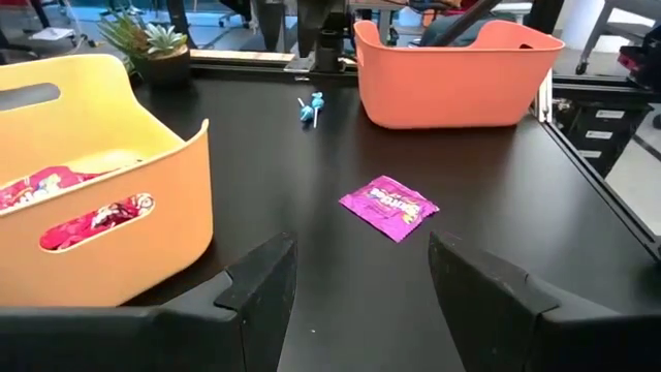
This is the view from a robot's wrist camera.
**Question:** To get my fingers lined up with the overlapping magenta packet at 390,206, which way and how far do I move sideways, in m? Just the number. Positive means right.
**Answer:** +0.050

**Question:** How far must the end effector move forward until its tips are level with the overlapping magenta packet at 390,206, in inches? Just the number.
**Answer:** 9.1

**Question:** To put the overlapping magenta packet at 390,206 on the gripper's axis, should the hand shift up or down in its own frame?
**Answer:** down

